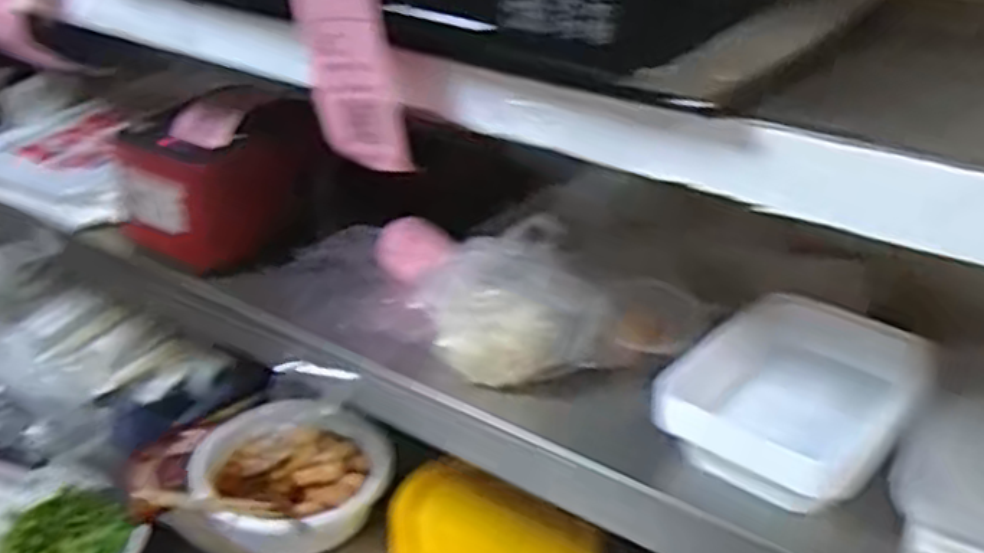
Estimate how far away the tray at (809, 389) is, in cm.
63.8
